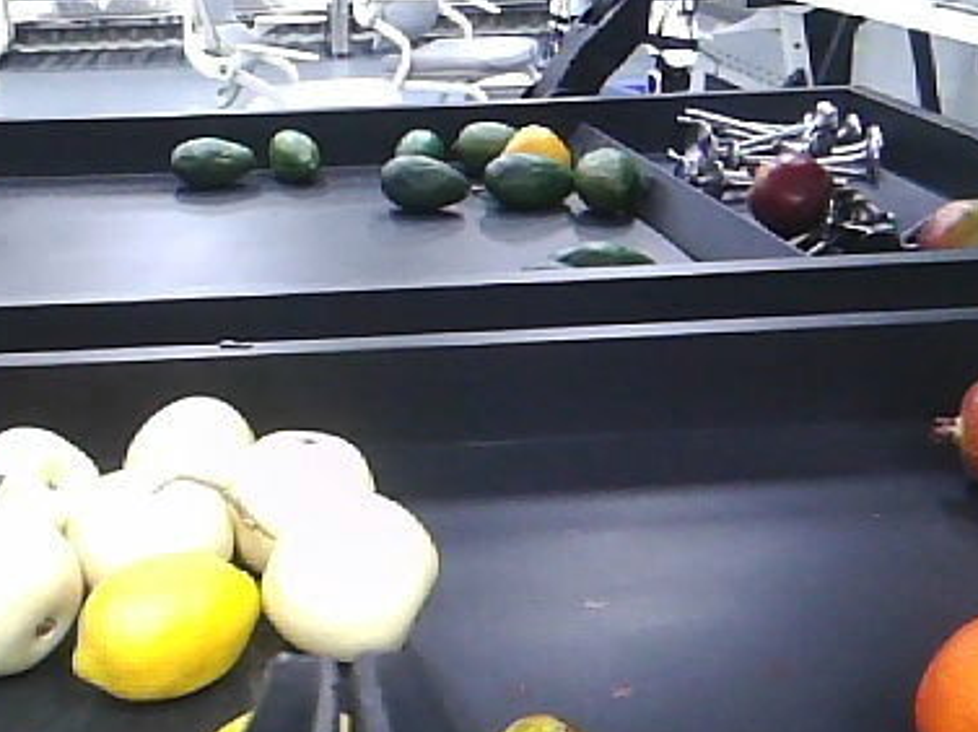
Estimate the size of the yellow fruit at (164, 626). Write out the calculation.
Actual size ≈ 8.0 cm
Edge pixels: (79, 626), (252, 626)
Size in pixels = 252 - 79 = 173 px
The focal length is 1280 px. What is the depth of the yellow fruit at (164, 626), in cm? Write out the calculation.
Distance from the camera = focal length × actual size / size in pixels = 1280 × 8.0 / 173 = 59.2 cm
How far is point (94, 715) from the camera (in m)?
0.593
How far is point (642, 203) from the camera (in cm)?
134.0
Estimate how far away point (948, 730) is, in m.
0.503
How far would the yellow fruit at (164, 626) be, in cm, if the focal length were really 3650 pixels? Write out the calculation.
Distance from the camera = focal length × actual size / size in pixels = 3650 × 8.0 / 173 = 168.8 cm
